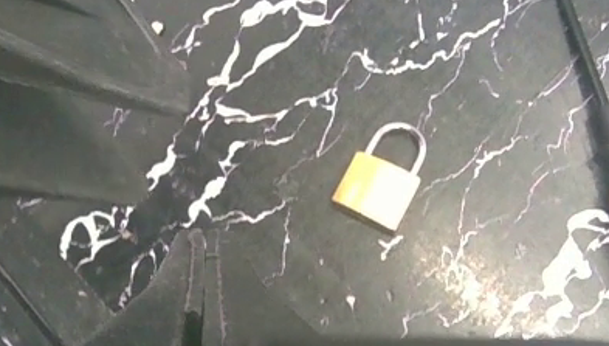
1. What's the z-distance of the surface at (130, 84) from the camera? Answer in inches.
7.1 in
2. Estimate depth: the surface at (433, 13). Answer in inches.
15.5 in
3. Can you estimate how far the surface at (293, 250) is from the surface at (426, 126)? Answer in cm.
9.9 cm
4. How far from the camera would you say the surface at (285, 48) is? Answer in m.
0.399 m
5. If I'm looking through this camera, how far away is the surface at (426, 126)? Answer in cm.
37.6 cm
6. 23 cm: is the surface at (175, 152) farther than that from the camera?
Yes
